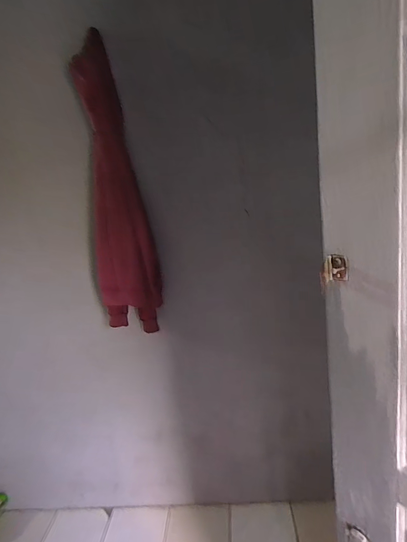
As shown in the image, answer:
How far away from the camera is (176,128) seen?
1.40 metres

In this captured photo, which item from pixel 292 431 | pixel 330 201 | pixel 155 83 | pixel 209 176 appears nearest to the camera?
pixel 330 201

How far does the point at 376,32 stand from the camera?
1.148 feet

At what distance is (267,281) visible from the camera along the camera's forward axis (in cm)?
162.1

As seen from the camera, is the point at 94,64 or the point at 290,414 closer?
the point at 94,64

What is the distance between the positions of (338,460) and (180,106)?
1.32 metres

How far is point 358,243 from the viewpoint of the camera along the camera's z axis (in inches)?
16.74

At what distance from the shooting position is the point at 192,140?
56.72 inches

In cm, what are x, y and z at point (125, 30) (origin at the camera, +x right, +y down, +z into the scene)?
(-29.2, -90.1, 129.2)

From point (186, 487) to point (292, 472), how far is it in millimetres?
575

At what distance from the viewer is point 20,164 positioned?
1.26m

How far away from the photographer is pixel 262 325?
1.69m

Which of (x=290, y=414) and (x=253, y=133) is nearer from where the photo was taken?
(x=253, y=133)

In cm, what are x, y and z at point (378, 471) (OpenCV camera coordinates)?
(24.5, 28.0, 48.2)

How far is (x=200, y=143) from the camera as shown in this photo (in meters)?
1.46

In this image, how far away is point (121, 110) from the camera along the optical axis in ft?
4.25

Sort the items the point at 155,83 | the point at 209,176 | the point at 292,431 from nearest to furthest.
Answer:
the point at 155,83, the point at 209,176, the point at 292,431

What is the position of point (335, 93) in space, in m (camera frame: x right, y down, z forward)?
(0.153, -0.206, 0.399)

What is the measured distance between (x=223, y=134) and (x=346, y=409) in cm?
123.9

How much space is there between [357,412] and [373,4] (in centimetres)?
49.5

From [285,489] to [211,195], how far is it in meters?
1.48

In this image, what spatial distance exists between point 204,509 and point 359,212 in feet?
6.48

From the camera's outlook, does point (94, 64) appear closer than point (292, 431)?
Yes
